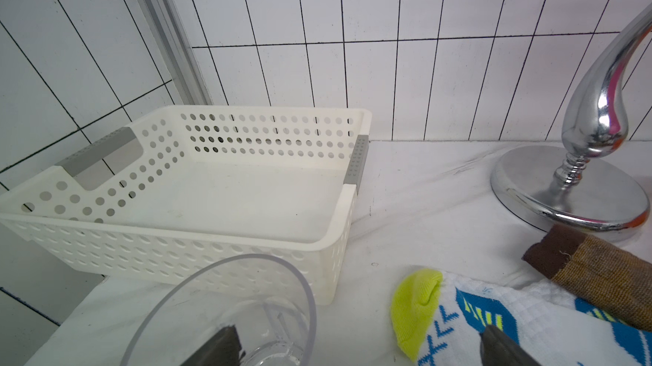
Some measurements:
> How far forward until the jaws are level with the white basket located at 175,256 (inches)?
roughly 3.3 inches
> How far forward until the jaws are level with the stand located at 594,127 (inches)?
roughly 6.9 inches
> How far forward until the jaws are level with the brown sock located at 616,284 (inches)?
roughly 2.7 inches
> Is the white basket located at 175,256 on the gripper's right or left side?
left
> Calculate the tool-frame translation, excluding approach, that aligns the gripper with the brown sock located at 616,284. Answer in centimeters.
right 18.7 centimeters, down 4.4 centimeters
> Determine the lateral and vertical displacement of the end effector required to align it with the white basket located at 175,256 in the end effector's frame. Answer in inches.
left 5.1 inches, down 1.4 inches
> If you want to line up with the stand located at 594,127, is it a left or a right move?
right
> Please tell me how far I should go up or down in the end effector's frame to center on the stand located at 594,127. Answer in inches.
up 1.4 inches
